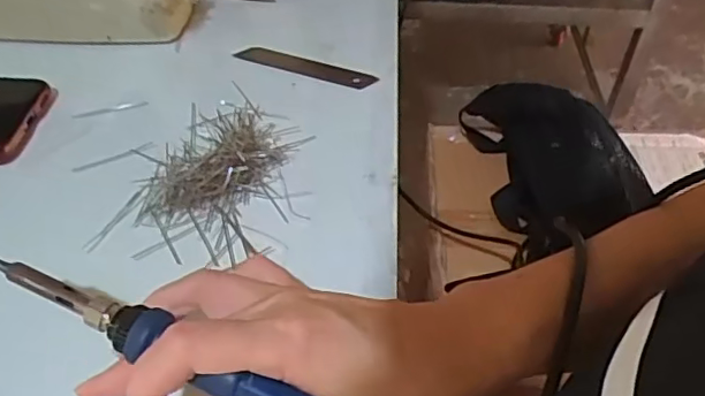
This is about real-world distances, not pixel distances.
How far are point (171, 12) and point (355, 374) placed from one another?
13.22 inches

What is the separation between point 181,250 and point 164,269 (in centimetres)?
1.4

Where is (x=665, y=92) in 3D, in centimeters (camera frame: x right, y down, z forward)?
(81.2, -27.4, 166.2)

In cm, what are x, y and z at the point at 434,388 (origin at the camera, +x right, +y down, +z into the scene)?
(3.1, 7.1, 23.9)

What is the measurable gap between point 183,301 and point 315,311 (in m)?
0.063

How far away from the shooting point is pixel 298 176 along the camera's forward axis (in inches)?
14.89

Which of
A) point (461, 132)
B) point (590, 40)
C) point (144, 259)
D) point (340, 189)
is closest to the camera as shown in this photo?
point (144, 259)

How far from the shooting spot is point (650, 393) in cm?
19.9

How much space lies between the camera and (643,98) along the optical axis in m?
1.641

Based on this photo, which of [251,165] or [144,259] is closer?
[144,259]

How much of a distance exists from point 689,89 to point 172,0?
1.608 m

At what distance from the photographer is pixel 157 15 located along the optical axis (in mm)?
467

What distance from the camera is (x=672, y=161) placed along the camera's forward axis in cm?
73.8

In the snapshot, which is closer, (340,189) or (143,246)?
(143,246)

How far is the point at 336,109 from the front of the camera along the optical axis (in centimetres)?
42.2

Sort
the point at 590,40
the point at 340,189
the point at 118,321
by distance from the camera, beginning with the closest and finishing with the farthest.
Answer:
the point at 118,321, the point at 340,189, the point at 590,40

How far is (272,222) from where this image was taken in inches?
13.95

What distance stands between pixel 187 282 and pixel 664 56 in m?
1.814

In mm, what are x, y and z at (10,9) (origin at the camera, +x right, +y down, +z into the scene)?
(-246, -136, 461)

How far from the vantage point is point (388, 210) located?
364 millimetres

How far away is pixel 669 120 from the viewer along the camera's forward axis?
63.01 inches

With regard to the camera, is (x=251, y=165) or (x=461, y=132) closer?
(x=251, y=165)

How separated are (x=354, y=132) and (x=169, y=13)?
0.177 meters
